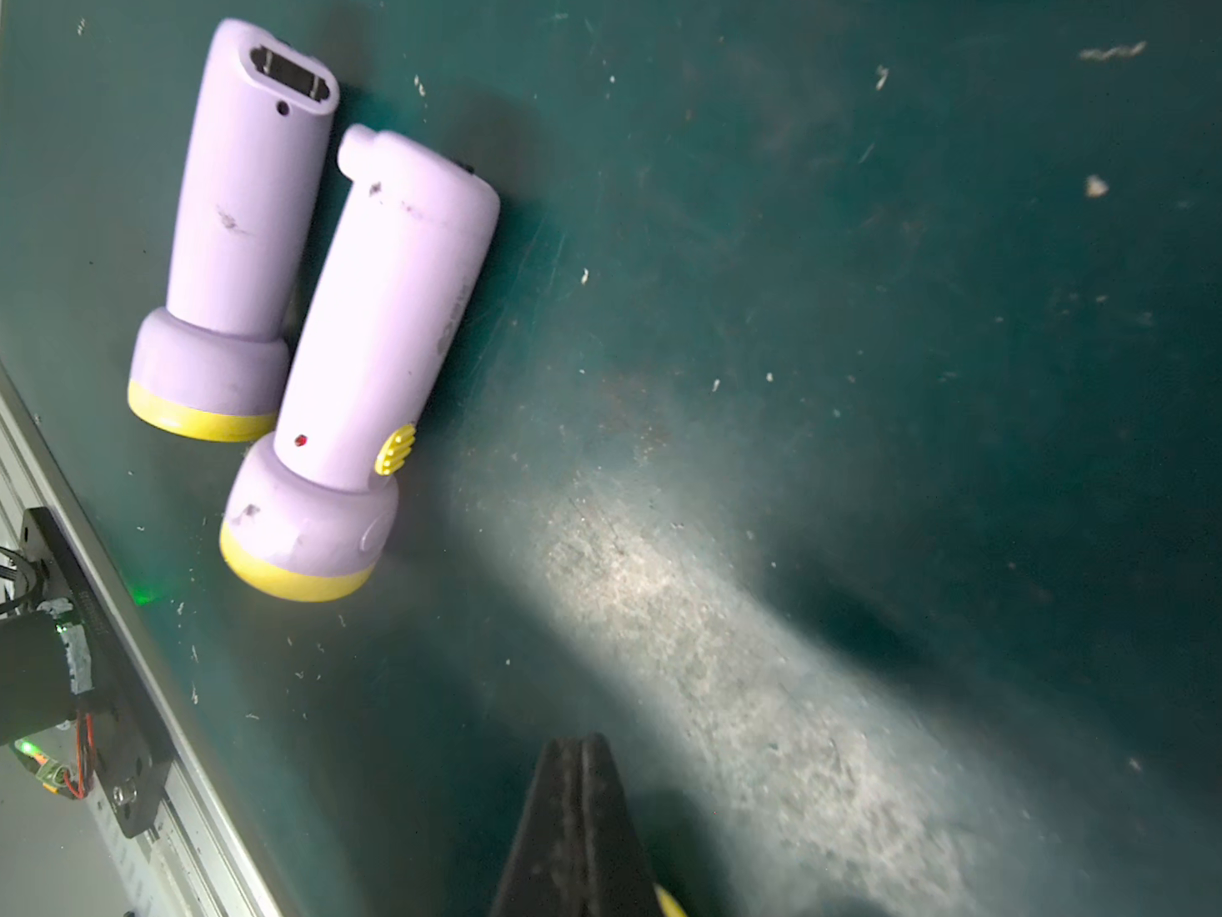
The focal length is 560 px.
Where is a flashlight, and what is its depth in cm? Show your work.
Position in the image: (313, 502)
Endpoints: (287, 598), (428, 150)
Size in the image = sqrt((428 - 287)^2 + (598 - 150)^2) = 470 px
Real size ≈ 11.9 cm
Distance from the camera = focal length * real size / size in the image = 560 * 11.9 / 470 = 14.2 cm
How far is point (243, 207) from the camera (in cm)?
17.5
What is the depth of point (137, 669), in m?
0.296
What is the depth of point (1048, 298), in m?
0.099
